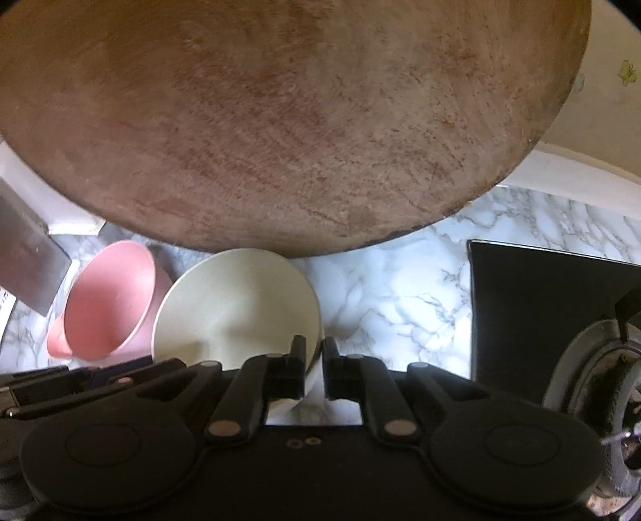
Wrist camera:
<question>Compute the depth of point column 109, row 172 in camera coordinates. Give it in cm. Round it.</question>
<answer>The camera is 17cm from point column 109, row 172.</answer>
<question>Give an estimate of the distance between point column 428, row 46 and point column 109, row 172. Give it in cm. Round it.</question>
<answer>Best guess: 21cm.</answer>
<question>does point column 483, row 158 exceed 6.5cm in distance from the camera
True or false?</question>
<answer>true</answer>
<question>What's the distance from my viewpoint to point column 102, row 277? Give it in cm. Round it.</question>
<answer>Close to 23cm.</answer>
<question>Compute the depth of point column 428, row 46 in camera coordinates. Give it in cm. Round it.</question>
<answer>Its depth is about 9cm.</answer>
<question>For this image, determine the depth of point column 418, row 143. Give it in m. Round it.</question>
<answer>Estimated at 0.14m.</answer>
